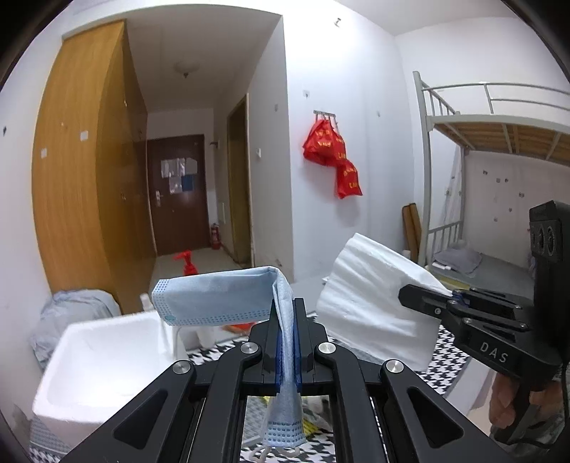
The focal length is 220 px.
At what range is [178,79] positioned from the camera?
191.1 centimetres

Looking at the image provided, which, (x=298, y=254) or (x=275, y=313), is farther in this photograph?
(x=298, y=254)

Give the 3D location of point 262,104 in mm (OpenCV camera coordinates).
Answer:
(-204, -1219, 1577)

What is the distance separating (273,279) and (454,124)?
1514 millimetres

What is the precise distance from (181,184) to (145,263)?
1.63m

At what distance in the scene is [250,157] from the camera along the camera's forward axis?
1976mm

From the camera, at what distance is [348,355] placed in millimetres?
73

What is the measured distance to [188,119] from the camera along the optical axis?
3.07 m

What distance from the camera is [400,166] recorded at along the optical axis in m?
1.94

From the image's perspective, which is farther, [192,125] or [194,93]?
[192,125]

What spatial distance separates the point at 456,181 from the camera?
5.396 ft

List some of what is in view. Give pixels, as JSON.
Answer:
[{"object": "white foam box", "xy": [103, 356]}]

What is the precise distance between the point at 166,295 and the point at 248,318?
5.8 cm

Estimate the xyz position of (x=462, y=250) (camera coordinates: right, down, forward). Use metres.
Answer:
(1.431, 0.022, 1.364)

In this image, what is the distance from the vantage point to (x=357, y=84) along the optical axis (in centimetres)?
146.2

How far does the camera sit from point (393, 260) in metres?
0.17

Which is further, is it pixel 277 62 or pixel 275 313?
pixel 277 62

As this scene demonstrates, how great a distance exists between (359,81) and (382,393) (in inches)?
86.15
